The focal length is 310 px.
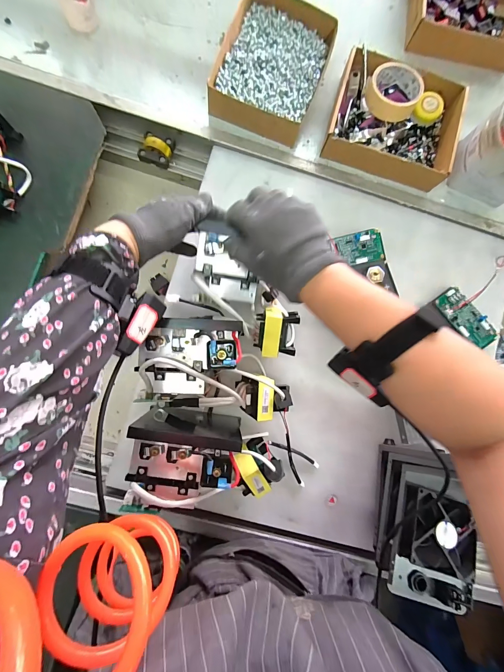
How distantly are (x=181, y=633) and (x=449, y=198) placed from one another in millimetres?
731

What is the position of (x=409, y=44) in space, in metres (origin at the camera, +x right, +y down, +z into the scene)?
(0.308, -0.572, 0.602)

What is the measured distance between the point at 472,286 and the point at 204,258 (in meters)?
0.51

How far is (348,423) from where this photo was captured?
1.742ft

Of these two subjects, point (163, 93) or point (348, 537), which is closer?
point (348, 537)

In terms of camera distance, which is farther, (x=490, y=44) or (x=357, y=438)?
(x=490, y=44)

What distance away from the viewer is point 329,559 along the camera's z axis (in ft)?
1.45

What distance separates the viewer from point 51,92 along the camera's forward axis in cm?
51.3

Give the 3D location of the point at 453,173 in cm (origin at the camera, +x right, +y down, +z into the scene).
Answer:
(37.0, -29.9, 56.5)

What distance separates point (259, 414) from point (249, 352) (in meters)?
0.11

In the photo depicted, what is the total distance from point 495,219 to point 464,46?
0.34 metres

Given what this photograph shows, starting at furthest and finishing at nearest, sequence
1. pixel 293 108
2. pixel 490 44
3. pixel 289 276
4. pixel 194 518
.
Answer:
pixel 490 44
pixel 293 108
pixel 194 518
pixel 289 276

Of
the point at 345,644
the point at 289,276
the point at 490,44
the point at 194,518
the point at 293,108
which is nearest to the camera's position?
the point at 345,644

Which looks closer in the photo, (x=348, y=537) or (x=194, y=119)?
(x=348, y=537)

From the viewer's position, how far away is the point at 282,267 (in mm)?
292

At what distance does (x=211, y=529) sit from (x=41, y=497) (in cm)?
36.1

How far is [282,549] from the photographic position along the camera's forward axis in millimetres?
420

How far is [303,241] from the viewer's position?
0.948 feet

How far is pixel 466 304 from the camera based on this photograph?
0.54 m

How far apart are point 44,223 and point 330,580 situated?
0.66m

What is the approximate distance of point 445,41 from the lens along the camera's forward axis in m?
0.60

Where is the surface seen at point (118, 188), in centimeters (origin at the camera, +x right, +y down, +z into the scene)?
(-26.0, -28.8, 59.8)

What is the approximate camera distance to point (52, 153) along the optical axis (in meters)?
0.49
